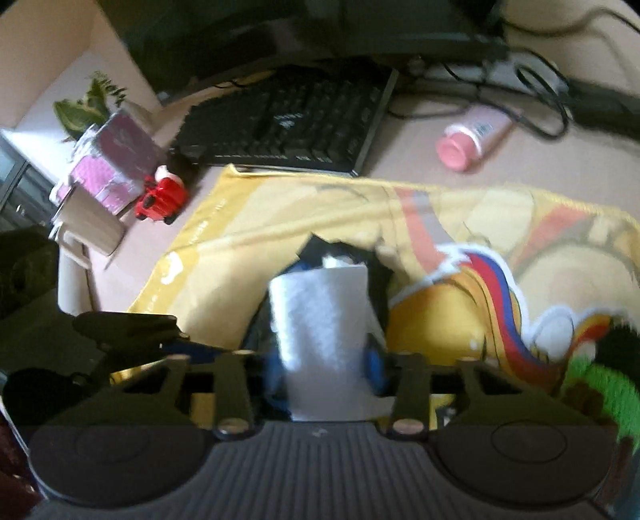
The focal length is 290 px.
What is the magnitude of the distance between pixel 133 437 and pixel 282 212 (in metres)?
0.252

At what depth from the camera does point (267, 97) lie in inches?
13.18

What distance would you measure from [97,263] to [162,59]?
0.417 m

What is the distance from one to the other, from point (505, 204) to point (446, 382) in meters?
0.154

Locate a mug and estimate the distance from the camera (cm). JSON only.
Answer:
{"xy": [92, 228], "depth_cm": 40.6}

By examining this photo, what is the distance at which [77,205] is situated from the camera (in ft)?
1.216

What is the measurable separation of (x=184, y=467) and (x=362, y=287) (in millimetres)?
98

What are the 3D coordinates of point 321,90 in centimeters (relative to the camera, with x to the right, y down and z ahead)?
(0.1, -19.4, 28.3)

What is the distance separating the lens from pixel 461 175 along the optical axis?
8.53 inches

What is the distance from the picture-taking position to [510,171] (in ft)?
0.647

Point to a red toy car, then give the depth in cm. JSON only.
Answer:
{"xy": [161, 197], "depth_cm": 35.9}

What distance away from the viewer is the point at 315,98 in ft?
0.926

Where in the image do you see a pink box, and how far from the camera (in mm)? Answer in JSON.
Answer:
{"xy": [116, 159], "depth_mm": 436}

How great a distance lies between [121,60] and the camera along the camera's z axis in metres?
0.728

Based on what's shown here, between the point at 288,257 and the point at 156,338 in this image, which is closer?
the point at 156,338

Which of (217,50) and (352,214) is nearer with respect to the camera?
(352,214)

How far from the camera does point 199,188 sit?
39.2 cm

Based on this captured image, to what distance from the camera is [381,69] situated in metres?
0.257

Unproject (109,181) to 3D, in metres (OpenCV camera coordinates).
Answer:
(-0.402, -0.169, 0.448)

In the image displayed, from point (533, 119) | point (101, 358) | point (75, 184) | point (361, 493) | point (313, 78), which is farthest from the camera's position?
point (75, 184)

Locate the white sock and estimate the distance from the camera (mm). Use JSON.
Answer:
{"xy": [320, 315], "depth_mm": 117}
